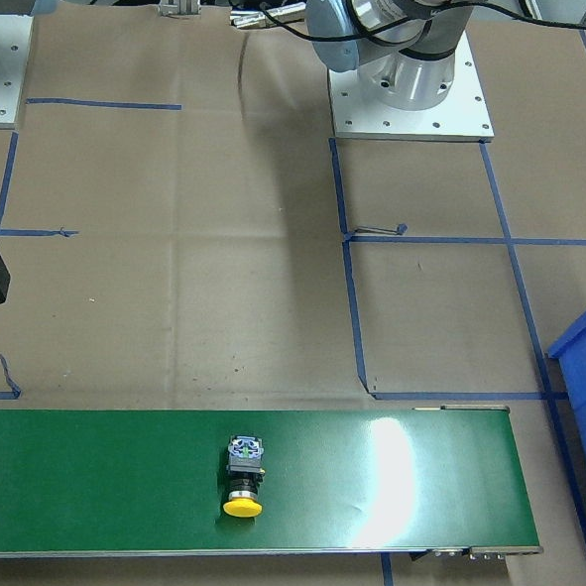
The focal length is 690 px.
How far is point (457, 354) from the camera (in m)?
0.904
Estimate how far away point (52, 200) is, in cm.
99.4
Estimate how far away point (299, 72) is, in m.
1.135
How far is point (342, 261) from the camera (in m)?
0.970
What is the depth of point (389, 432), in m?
0.770
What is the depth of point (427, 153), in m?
1.077
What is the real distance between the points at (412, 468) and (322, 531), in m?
0.124
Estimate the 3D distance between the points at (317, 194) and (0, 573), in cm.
65.1
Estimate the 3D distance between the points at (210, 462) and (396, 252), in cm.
42.3
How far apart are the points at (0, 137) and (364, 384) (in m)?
0.649
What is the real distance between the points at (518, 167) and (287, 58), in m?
0.408
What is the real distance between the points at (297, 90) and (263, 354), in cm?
47.2
